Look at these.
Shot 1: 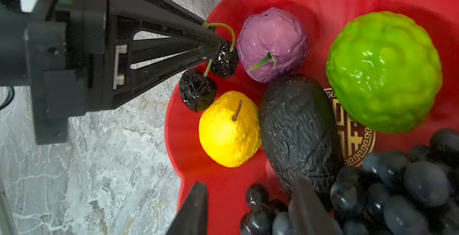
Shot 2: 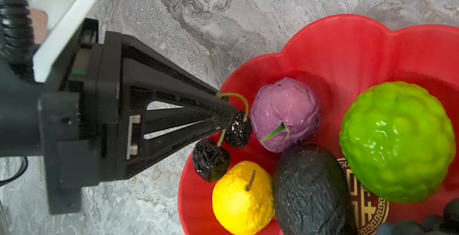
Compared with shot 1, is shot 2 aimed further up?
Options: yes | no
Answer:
yes
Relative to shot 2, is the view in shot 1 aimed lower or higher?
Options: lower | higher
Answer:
lower
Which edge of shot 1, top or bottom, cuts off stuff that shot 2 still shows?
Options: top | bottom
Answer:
top
